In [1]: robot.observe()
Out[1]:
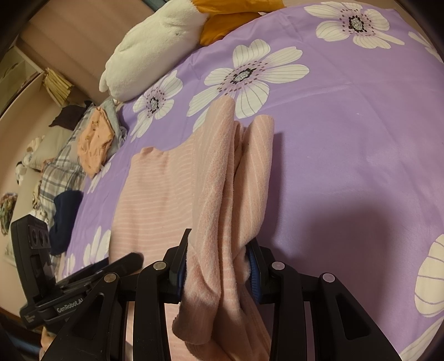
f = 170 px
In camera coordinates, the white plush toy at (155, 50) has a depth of 0.31 m.
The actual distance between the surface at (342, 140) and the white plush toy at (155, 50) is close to 0.46 m.
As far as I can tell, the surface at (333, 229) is 0.10 m from the camera.
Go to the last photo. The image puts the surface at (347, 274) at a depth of 0.08 m.
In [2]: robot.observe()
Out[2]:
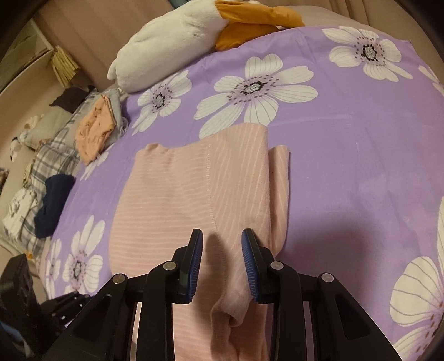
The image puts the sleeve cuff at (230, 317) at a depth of 0.09 m.
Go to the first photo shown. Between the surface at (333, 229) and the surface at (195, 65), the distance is 0.44 m.
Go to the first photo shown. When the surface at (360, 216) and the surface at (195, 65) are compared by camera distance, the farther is the surface at (195, 65).
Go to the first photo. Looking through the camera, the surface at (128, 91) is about 0.43 m away.
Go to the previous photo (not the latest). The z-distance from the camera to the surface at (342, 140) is 0.12 m.
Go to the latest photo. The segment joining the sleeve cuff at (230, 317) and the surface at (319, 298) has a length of 0.06 m.
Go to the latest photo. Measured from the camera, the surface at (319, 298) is 0.06 m away.
